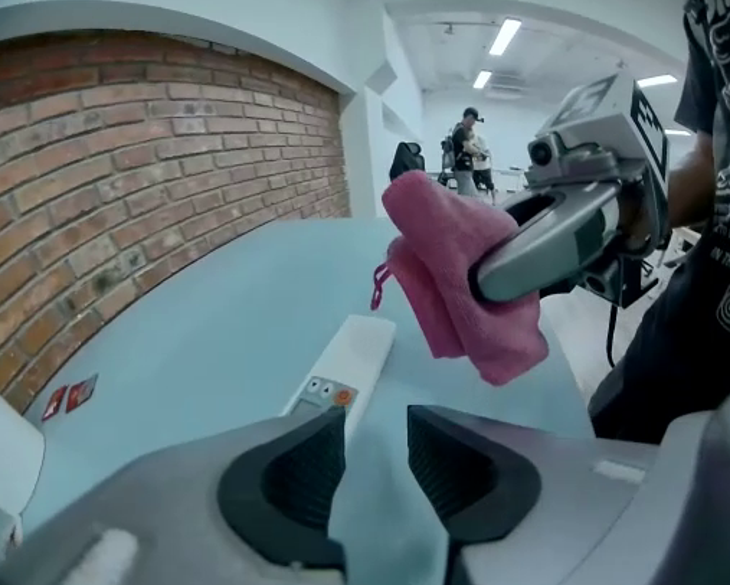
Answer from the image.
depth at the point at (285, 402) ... 174 mm
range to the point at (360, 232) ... 554 mm
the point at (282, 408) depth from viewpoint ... 169 mm
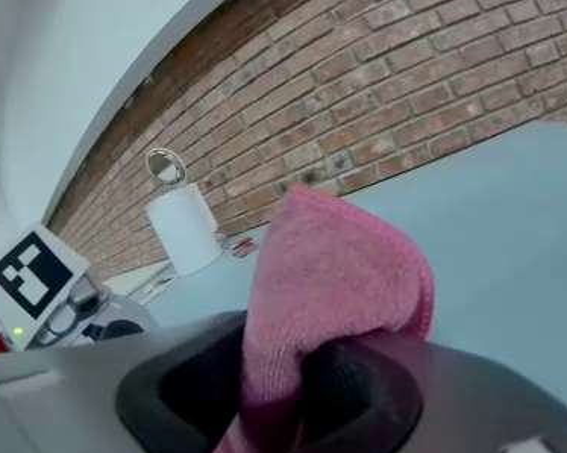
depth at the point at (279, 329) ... 77 mm
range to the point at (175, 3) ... 409 mm
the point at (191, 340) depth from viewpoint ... 69 mm
